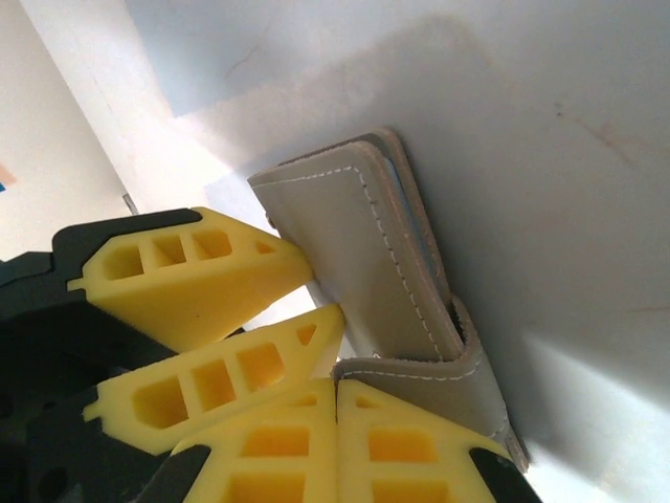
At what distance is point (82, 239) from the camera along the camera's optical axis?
113 mm

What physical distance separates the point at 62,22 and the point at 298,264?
1.086ft

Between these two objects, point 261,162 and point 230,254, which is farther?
point 261,162

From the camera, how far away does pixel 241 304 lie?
133 mm

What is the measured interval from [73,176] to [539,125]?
0.671m

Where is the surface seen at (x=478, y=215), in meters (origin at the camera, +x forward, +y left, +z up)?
(0.082, -0.029, 0.007)

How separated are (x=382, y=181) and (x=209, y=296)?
0.235 feet

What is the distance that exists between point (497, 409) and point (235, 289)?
0.079 meters

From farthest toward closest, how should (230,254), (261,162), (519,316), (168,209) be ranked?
1. (168,209)
2. (261,162)
3. (230,254)
4. (519,316)

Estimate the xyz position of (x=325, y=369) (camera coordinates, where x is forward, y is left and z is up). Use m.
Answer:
(0.112, 0.002, -0.032)

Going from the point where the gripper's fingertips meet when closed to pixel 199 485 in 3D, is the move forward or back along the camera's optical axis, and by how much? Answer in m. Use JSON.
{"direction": "back", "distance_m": 0.040}

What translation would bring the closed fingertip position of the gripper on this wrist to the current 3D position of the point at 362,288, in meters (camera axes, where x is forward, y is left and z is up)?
(0.005, -0.006, 0.025)

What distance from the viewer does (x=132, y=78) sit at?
0.774 ft

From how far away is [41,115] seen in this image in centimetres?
53.6

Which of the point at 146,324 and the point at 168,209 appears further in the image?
the point at 168,209

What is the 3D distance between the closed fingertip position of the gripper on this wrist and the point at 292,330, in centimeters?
2.3

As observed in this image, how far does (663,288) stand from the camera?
0.061 meters

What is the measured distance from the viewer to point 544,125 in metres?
0.062

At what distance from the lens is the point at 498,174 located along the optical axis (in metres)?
0.073

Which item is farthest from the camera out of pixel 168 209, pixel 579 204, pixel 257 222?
pixel 168 209

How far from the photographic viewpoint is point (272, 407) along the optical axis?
7.6 centimetres

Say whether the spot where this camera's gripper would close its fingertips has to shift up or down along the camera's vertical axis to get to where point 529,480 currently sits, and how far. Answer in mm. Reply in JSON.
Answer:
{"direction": "down", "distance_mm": 34}

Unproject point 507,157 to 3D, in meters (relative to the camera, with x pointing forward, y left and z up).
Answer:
(0.070, -0.030, 0.016)

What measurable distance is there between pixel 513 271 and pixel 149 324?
0.101 metres

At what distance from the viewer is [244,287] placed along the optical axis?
0.415 feet

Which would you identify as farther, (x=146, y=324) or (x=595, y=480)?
(x=146, y=324)

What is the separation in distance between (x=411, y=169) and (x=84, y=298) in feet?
0.284
